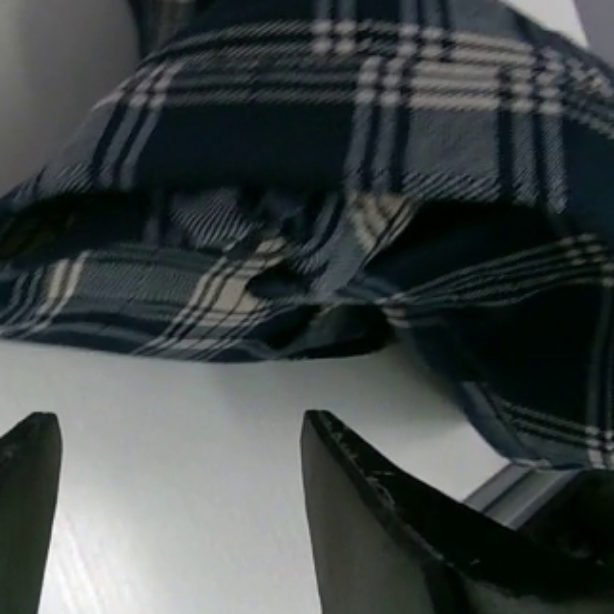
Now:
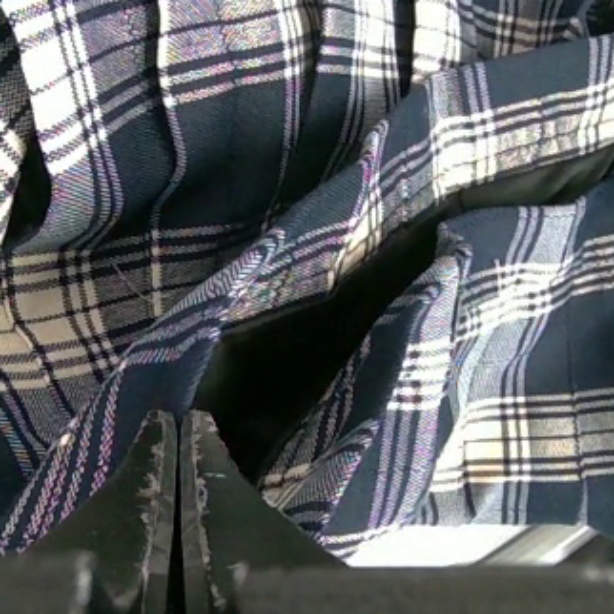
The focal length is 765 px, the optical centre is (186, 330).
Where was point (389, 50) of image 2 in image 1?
hidden
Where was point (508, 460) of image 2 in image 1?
hidden
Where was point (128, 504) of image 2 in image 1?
on the gripper
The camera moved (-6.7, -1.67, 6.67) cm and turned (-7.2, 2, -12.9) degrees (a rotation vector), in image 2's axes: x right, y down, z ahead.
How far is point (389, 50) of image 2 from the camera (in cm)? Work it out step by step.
In image 1: hidden, so can't triangulate
Estimated depth: about 23.1 cm
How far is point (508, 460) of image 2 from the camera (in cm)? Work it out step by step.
In image 1: hidden, so can't triangulate
Estimated depth: about 28.6 cm
